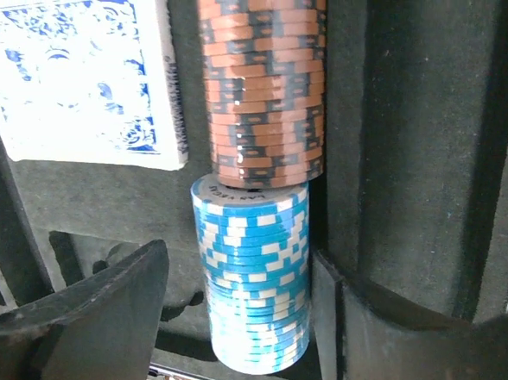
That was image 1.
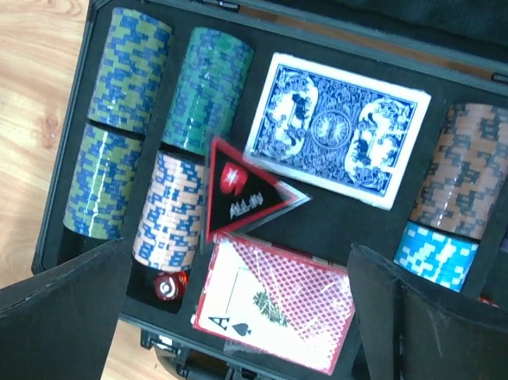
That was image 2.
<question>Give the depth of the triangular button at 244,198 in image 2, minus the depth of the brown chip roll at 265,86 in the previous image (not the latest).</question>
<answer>10.4 centimeters.</answer>
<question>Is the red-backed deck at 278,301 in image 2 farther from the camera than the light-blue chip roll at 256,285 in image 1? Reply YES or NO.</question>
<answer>YES.</answer>
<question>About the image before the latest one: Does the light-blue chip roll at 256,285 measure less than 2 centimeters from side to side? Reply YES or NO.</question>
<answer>NO.</answer>
